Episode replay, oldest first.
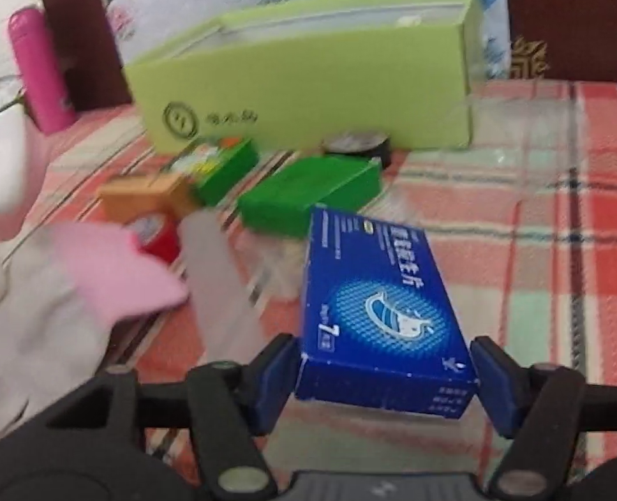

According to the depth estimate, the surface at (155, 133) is 16 in from the camera.
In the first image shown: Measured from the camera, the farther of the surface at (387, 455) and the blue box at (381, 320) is the surface at (387, 455).
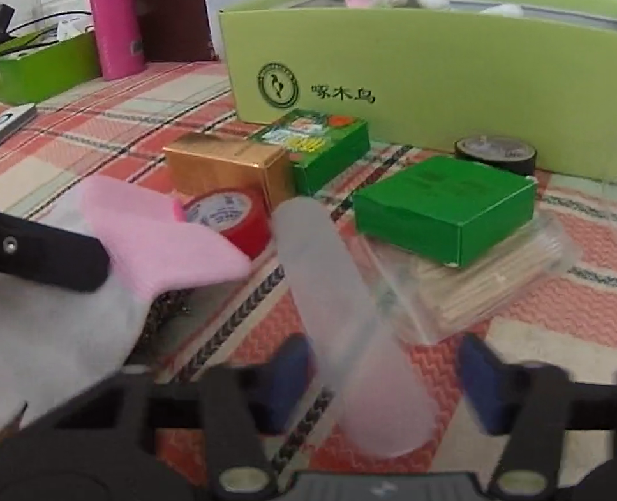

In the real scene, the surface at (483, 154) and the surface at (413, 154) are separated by 2 in, point to point.
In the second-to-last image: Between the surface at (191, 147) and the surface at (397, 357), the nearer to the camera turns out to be the surface at (397, 357).
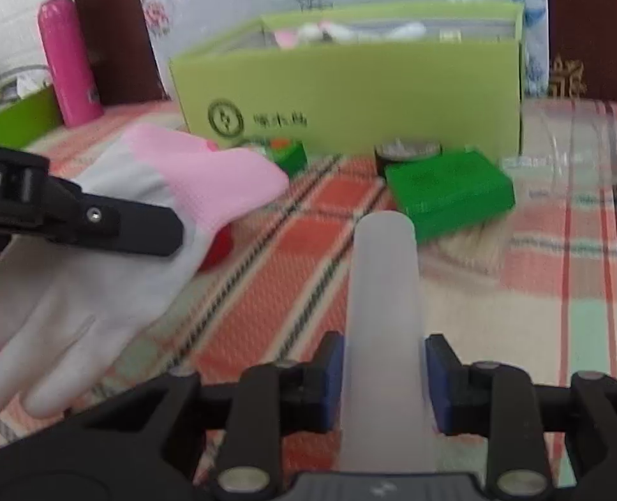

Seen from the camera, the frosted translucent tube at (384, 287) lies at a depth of 6 in.
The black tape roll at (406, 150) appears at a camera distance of 12 in.
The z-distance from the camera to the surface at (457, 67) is 11 in.
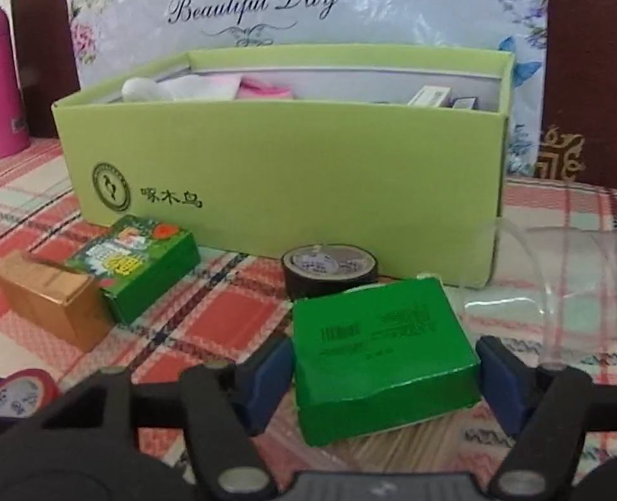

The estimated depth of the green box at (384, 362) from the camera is 5 in.
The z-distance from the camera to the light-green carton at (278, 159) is 9 in.
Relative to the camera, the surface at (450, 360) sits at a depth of 5 in.
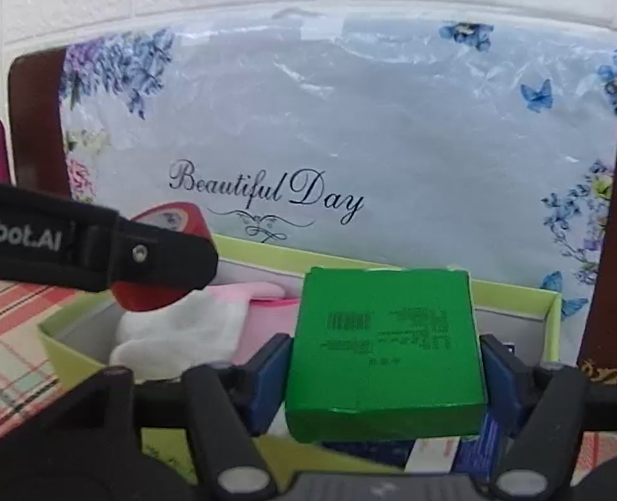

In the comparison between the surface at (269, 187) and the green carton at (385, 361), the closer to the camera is the green carton at (385, 361).
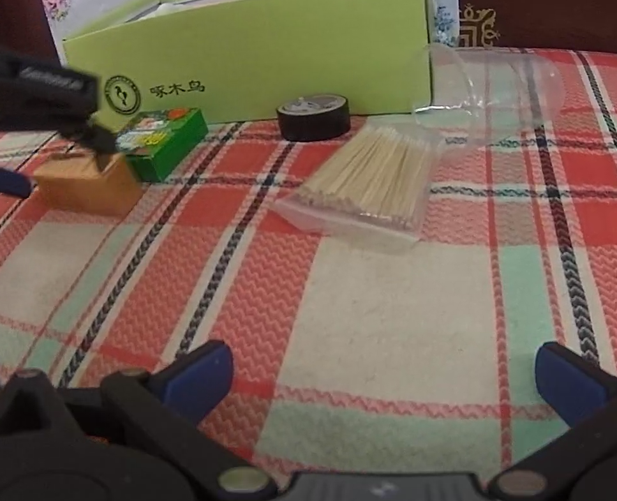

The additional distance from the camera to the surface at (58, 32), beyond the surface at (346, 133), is 8 in.
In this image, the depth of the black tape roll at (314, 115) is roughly 11 in.
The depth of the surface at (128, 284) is 9 in.
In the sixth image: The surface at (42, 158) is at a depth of 14 in.
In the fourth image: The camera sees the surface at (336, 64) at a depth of 13 in.
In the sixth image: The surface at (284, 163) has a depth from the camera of 11 in.
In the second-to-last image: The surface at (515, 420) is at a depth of 3 in.
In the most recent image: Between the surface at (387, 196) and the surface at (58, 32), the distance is 20 in.
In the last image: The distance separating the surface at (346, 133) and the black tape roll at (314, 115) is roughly 1 in.
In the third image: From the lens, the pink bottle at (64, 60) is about 23 in away.
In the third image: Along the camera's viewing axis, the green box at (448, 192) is 9 in out.
